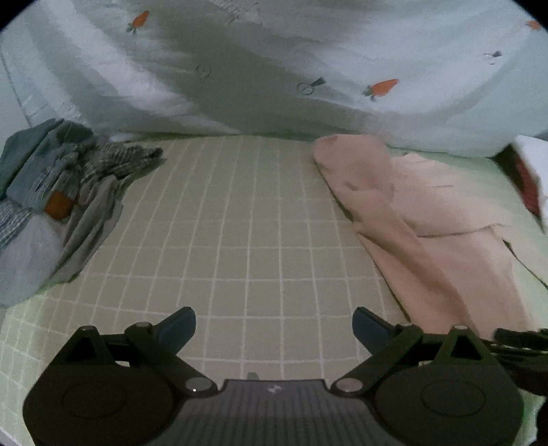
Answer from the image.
> How far is point column 157, row 251 from me, looking through this camera?
About 12.3 inches.
> how far between point column 120, row 311 and point column 413, row 163
That's roughly 22.0 inches.
> Point column 250, row 174 is how far from the camera?
Somewhere near 16.5 inches.
> How far does point column 423, row 190 lie from the point of view of this shot?
About 15.3 inches from the camera.
